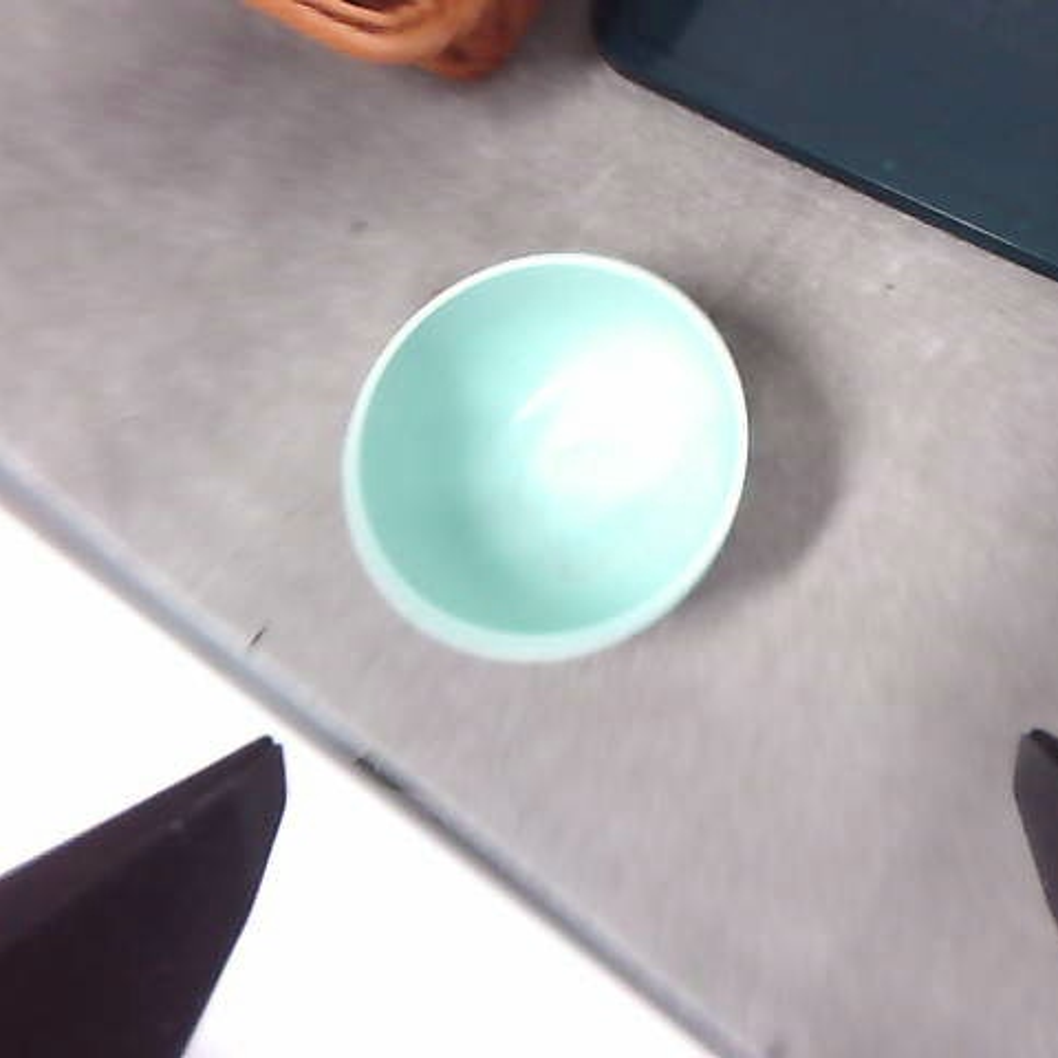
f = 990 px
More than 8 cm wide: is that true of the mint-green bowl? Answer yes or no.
Yes.
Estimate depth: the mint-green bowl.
33.3 cm.
